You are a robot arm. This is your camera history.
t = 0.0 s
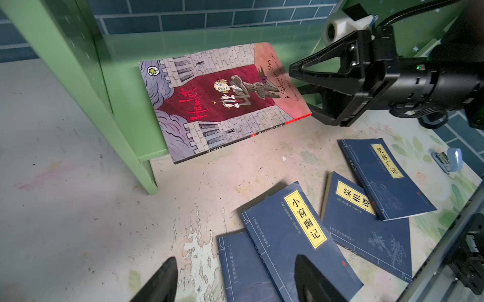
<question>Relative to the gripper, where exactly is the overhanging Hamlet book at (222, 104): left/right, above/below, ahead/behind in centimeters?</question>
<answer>left: 1.4 cm; up: 5.4 cm; forward: 17.1 cm</answer>
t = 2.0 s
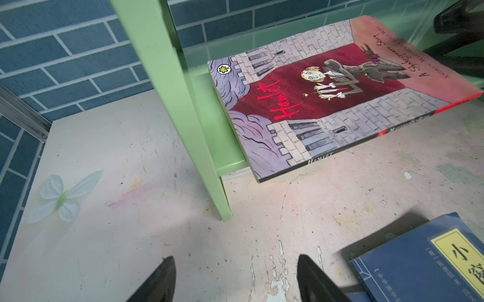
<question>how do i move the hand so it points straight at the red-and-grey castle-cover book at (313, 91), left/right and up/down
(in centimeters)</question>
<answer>right: 7.3 cm; up: 7.5 cm</answer>
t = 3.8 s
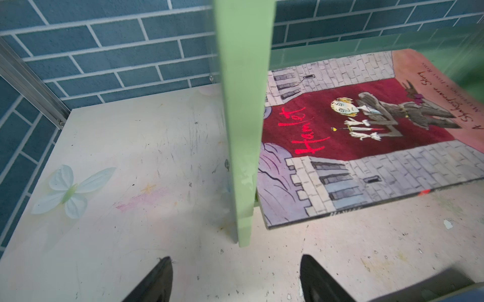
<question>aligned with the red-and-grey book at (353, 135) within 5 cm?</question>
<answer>no</answer>
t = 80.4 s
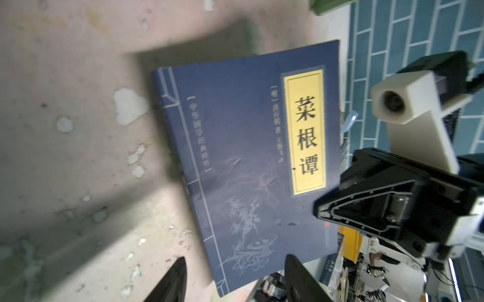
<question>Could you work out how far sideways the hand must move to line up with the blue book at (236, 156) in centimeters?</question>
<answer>right: 0.2 cm</answer>
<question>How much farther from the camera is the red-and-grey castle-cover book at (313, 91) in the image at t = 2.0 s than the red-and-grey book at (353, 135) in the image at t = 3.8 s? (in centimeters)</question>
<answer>3.9 cm</answer>
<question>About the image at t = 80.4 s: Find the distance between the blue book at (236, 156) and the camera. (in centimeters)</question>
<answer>12.2 cm</answer>
